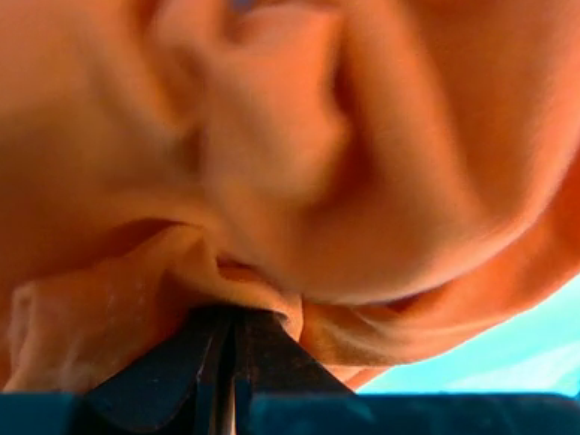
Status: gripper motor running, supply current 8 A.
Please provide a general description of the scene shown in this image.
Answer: The image is a close-up view of orange fabric that fills most of the frame. Dark gripper parts are visible at the bottom edge, touching or very near the cloth. A pale turquoise surface can be seen in the lower right corner.
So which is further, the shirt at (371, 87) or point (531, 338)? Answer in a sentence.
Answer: That would be point (531, 338).
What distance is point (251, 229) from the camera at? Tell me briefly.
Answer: 12.7 cm.
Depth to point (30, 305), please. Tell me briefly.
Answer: Depth: 11.8 cm.
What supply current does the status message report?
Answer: The status message reports a supply current of 8 A.
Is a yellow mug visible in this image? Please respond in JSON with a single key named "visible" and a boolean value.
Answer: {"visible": false}
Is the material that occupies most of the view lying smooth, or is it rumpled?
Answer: The material is rumpled.
